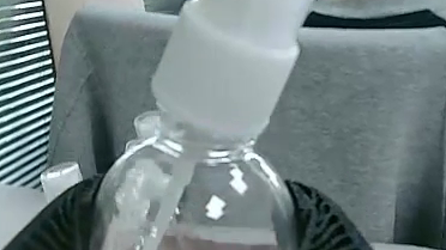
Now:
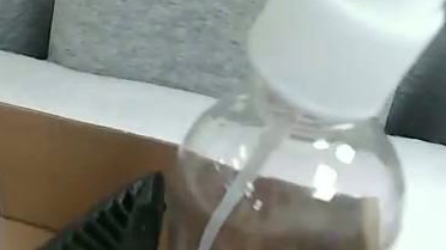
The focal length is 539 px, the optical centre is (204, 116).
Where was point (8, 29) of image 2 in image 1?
hidden
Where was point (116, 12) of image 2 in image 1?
hidden
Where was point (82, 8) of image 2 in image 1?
hidden
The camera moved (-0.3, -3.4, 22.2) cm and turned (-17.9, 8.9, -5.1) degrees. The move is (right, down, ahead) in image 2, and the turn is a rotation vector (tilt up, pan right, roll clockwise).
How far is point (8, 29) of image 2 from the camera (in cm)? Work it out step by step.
Match in image 1: hidden, so can't triangulate
Depth: about 31.9 cm
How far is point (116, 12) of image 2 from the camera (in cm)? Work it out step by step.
Match in image 1: hidden, so can't triangulate
Depth: about 26.8 cm
